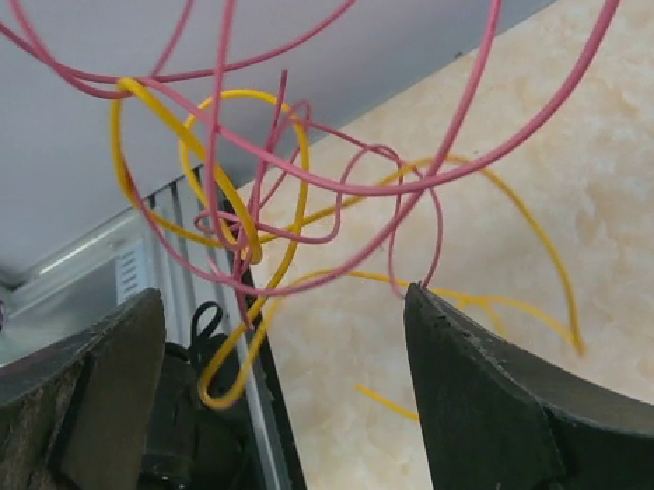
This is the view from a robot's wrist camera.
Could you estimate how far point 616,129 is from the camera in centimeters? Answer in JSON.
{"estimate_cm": 41.0}

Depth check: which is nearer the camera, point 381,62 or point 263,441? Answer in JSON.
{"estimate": "point 263,441"}

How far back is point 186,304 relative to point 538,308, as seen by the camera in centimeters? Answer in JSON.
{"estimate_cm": 13.0}

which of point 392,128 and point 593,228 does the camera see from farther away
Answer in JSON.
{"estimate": "point 392,128"}

